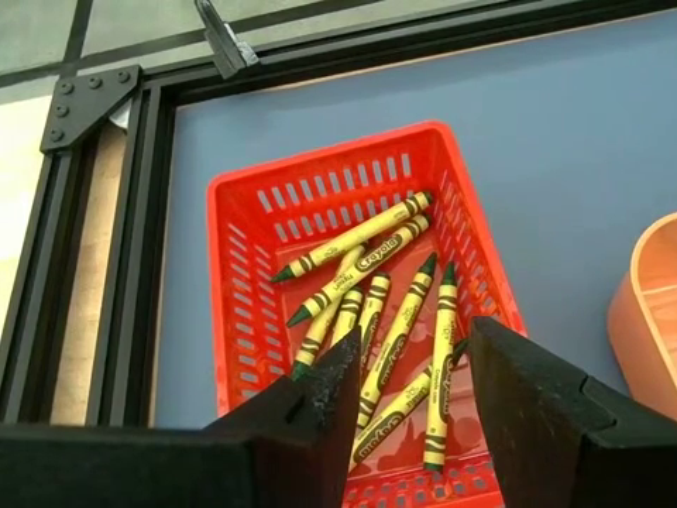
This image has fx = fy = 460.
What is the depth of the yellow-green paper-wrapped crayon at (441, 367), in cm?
20.3
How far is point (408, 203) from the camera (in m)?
0.232
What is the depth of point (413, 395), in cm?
20.5
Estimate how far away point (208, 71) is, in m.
0.300
